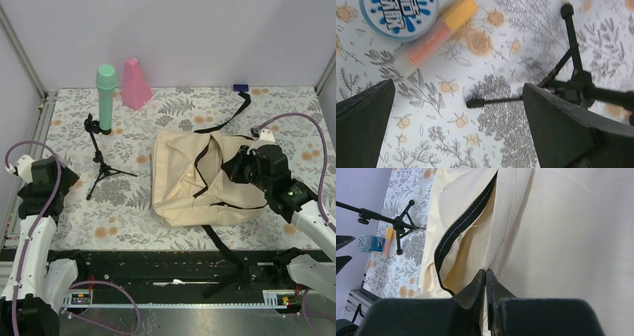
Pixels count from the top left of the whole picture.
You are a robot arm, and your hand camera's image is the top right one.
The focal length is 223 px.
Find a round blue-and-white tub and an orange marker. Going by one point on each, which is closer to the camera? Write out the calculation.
Round blue-and-white tub: at (398, 2), depth ≈ 18.1 cm
Orange marker: at (439, 33), depth ≈ 24.6 cm
Comparison: 18.1 < 24.6
Closer: round blue-and-white tub
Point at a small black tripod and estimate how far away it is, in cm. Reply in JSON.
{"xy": [576, 83], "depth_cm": 23.5}
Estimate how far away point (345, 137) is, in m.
0.089
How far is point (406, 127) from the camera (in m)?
0.252
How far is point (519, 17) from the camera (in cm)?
28.9
